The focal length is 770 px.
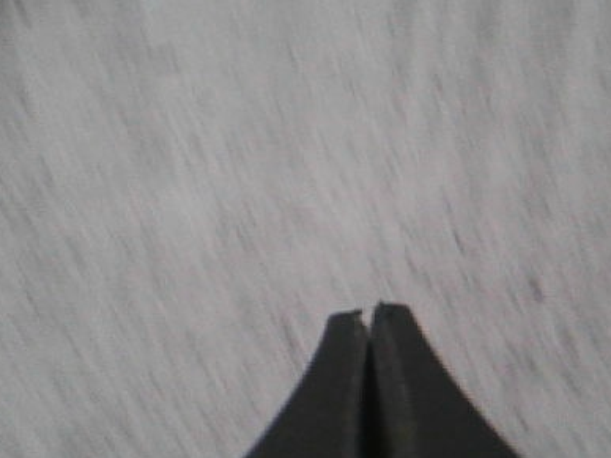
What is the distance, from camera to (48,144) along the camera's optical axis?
0.28m

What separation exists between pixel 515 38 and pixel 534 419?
0.21 metres

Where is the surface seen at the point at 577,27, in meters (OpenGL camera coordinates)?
(0.125, 0.093, -0.342)

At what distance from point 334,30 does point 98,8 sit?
119 mm

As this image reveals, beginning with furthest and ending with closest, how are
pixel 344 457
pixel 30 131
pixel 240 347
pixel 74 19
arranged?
pixel 74 19 > pixel 30 131 > pixel 240 347 > pixel 344 457

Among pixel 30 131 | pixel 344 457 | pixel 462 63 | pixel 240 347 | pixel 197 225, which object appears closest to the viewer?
pixel 344 457

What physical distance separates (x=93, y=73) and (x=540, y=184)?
0.623 feet

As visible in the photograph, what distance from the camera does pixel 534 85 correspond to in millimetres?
299

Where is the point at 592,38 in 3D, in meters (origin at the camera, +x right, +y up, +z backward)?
(0.128, 0.085, -0.330)

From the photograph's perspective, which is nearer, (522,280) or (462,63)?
(522,280)

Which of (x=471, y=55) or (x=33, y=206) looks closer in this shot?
(x=33, y=206)

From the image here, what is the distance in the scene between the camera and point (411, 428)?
8.1cm

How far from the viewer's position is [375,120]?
0.28 metres

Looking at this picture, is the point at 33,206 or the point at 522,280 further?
the point at 33,206

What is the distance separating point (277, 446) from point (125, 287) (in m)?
0.15

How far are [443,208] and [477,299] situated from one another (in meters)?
0.04

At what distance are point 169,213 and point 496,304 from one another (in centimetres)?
10.6

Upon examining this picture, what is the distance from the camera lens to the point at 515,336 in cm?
19.7

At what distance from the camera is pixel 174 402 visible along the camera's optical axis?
19.0 centimetres

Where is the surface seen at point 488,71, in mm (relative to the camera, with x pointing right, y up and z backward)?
(76, 65, -310)

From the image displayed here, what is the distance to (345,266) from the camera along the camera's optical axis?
222 mm

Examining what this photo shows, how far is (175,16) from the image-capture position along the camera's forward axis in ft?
1.22

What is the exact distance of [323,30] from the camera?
0.35 metres
